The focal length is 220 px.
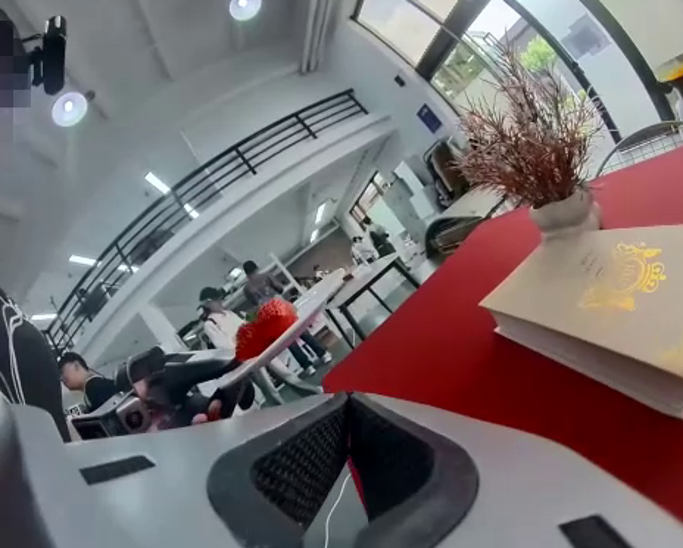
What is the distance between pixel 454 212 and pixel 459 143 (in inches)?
47.08

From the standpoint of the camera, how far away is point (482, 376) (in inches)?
8.02

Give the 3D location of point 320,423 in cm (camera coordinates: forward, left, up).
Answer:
(7.9, 0.9, -6.0)

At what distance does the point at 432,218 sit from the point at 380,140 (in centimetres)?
187.0

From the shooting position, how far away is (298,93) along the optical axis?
375.7 centimetres

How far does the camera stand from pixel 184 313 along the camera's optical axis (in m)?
3.70

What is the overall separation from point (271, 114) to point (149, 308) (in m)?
3.93

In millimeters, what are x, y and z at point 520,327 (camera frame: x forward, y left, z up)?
(181, -179, -52)

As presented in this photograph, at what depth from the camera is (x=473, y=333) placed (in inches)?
10.86

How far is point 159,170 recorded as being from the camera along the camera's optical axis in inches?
124.63

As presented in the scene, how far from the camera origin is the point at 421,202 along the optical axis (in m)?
4.00

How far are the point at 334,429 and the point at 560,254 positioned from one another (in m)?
0.29

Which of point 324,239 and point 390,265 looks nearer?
point 390,265

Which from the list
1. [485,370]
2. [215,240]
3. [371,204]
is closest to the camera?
[485,370]

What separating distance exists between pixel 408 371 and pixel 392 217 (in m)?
5.05

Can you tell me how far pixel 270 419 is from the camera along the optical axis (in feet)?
0.26

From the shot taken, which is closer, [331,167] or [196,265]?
[196,265]

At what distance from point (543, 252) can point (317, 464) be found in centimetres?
32.5

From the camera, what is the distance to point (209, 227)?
3128mm

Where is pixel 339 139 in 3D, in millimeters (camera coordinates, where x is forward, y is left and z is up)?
(3623, 57, 2373)

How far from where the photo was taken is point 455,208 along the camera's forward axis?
109.67 inches

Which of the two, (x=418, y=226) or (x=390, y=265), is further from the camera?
(x=418, y=226)

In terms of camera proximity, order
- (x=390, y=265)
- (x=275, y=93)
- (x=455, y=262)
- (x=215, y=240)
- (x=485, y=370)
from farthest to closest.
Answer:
(x=275, y=93)
(x=215, y=240)
(x=390, y=265)
(x=455, y=262)
(x=485, y=370)
